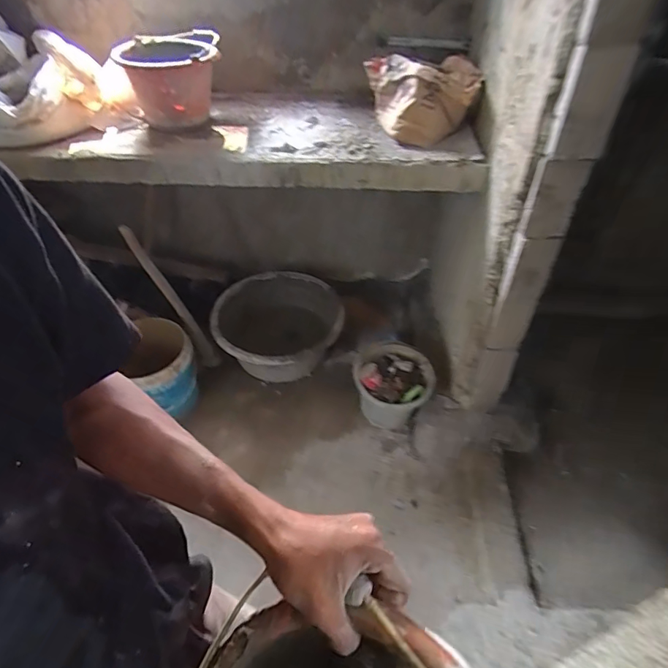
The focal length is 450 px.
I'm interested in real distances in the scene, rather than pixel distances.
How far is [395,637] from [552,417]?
4.723 feet

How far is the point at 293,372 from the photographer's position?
5.494ft

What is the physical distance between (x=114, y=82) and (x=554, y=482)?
1.743 meters

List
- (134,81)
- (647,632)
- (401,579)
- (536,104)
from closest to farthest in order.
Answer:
(401,579) < (647,632) < (536,104) < (134,81)

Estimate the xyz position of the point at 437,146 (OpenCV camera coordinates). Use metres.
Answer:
(0.268, -0.486, 1.160)

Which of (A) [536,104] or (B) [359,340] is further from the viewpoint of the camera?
(B) [359,340]

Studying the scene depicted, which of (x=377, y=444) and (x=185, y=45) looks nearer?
(x=185, y=45)

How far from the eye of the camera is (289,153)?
117.5 cm

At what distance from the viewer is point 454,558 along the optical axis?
1.308 metres

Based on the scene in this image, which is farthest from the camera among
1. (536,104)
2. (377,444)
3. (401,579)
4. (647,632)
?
(377,444)

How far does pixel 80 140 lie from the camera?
1195 mm

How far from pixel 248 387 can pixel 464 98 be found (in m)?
1.217

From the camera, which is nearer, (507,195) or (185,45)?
(507,195)

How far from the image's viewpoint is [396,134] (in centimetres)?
121.0

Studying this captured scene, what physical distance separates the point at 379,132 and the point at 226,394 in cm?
107.7

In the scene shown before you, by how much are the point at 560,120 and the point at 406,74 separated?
0.424m

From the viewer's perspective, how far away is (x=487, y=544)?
130.8 centimetres

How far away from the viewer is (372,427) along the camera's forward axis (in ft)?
5.356

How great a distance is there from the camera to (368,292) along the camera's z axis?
2.051 m

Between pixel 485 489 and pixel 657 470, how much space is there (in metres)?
0.533

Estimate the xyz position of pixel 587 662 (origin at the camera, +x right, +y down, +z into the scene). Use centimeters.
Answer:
(41.7, 54.0, 73.6)

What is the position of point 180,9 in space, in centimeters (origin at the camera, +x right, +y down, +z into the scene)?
(-47.0, -99.0, 136.8)

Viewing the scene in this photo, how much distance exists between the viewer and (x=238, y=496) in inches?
14.09
